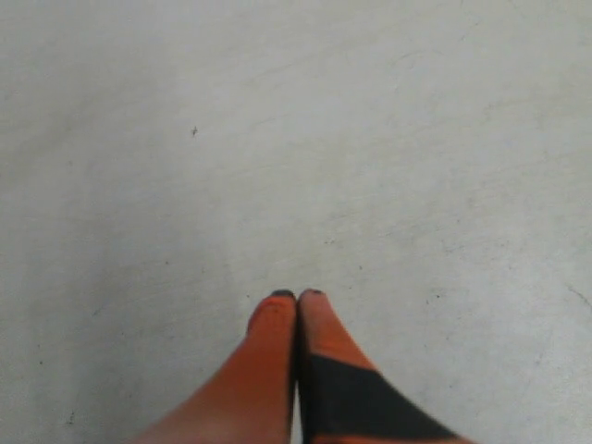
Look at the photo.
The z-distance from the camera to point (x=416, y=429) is 62 mm.
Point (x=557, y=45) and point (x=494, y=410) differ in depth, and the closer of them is point (x=494, y=410).
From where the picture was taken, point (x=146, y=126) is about 323 mm away.
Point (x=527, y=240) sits 265 mm from the camera.
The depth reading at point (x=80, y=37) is 354 mm.
